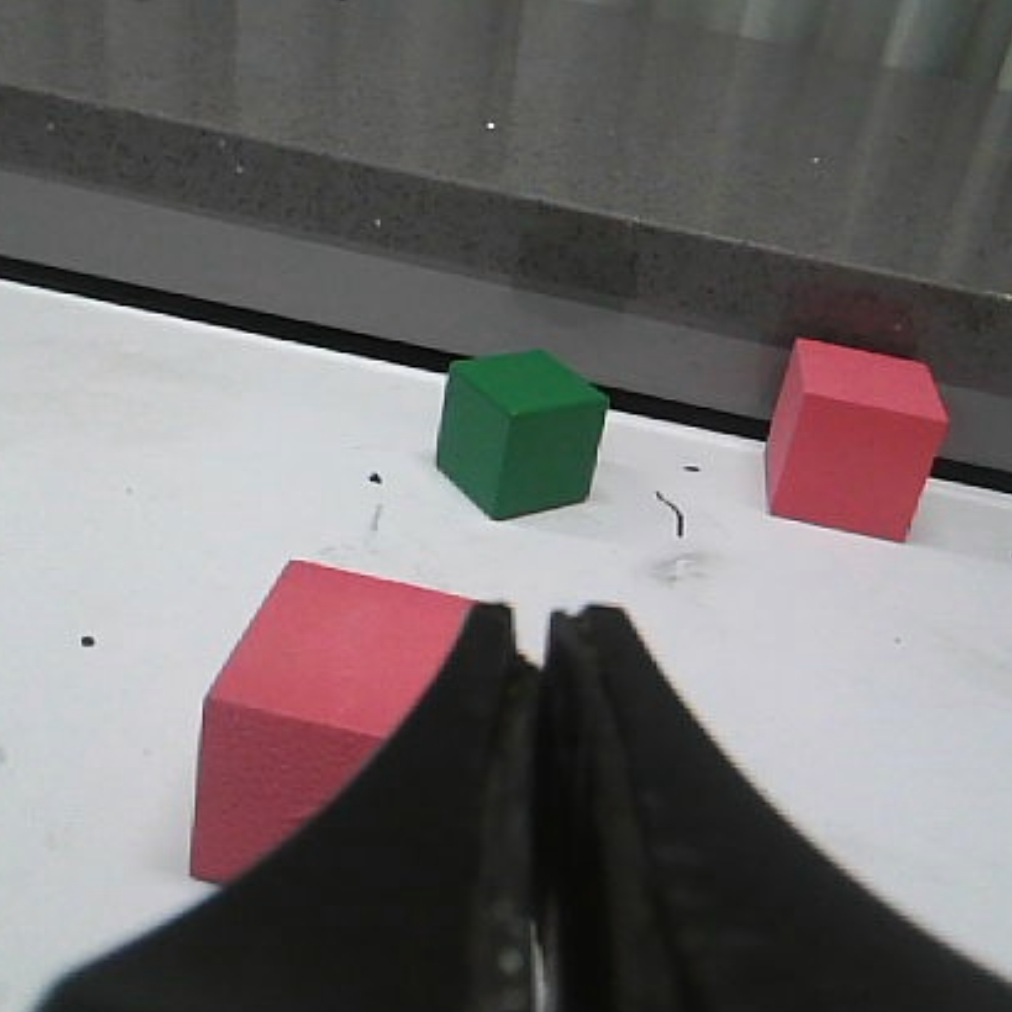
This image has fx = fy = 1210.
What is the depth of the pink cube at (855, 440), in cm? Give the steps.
Real size ≈ 7.8 cm
Edge pixels: (836, 525), (875, 354)
Size in the image = √((875 − 836)² + (525 − 354)²) = 175 px
Distance = focal length × real size / size in the image = 1210 × 7.8 / 175 = 53.9 cm
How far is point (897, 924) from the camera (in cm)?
6.9
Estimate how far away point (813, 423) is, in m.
0.499
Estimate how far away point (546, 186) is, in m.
0.568
